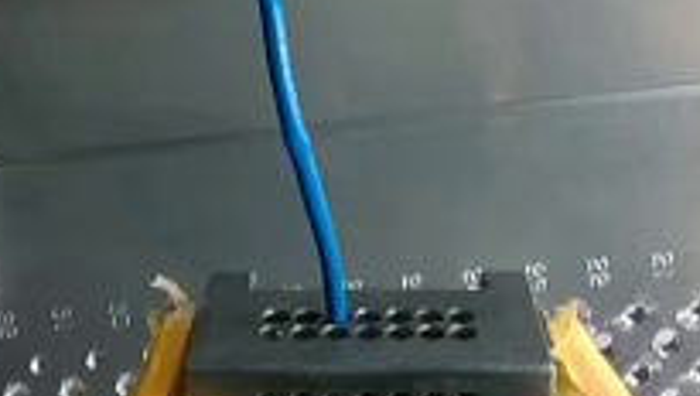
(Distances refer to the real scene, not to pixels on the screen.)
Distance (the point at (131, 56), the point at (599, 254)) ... 16.3 centimeters.
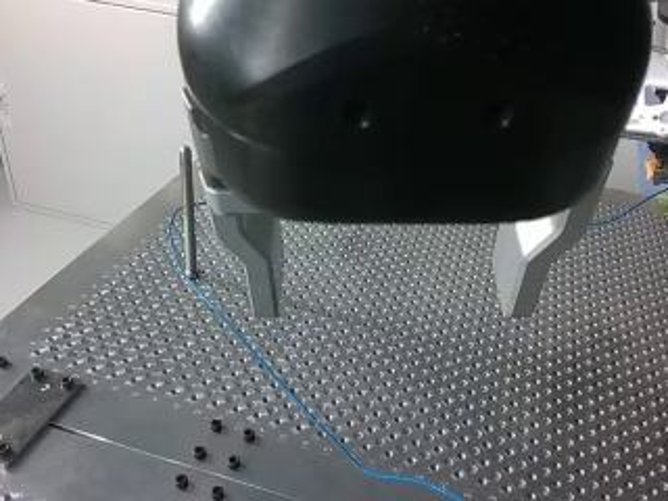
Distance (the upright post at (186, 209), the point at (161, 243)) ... 11.6 centimeters.
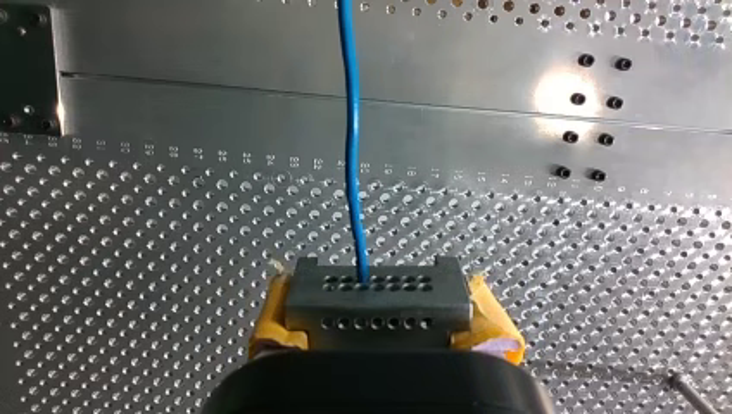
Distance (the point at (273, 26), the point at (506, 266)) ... 28.3 centimeters.
